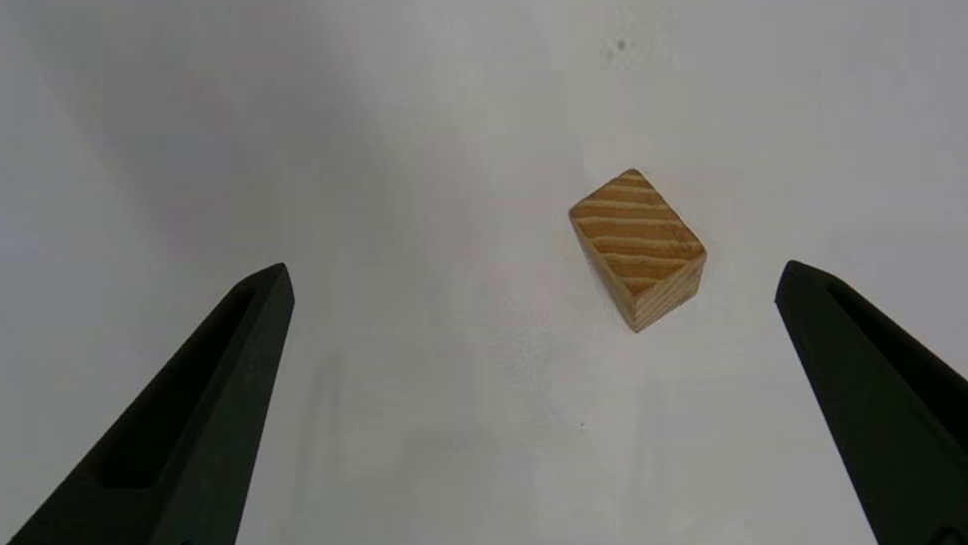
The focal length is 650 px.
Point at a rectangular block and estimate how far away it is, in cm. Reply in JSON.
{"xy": [645, 250], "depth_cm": 18.7}
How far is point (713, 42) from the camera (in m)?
0.194
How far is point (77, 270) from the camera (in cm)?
17.1
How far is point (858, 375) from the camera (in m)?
0.099
